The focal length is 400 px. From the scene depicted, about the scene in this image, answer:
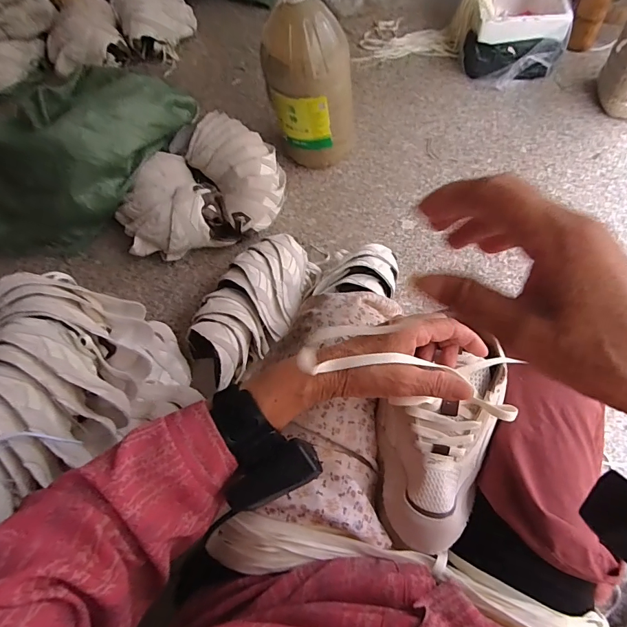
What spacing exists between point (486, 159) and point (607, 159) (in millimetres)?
332

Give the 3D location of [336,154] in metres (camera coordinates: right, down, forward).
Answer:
(0.075, -0.424, 1.107)

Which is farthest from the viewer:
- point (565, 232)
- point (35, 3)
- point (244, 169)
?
point (35, 3)

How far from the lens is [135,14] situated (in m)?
1.40

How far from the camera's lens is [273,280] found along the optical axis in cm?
86.8

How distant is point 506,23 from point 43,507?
144.8 centimetres

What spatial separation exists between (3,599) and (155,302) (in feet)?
2.76

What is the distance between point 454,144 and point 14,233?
3.808 feet

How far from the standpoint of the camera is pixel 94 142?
0.93m

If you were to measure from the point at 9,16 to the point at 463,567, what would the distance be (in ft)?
5.97

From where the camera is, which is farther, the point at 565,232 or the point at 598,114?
the point at 598,114

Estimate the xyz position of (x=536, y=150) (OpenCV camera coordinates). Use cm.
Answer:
(63.8, -45.7, 108.7)

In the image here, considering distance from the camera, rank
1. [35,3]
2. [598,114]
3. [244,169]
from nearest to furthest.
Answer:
[244,169], [598,114], [35,3]

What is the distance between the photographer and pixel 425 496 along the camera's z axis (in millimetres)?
331

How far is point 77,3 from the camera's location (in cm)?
144.7

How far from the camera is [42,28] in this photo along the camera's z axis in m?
1.45

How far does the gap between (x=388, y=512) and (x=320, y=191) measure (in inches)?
35.38

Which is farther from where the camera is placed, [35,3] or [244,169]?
[35,3]

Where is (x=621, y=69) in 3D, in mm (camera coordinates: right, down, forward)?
(837, -654, 1023)

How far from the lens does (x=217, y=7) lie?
1599 millimetres

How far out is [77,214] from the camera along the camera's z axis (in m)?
1.05

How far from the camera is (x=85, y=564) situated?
248 millimetres

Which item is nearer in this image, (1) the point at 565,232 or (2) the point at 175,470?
(1) the point at 565,232
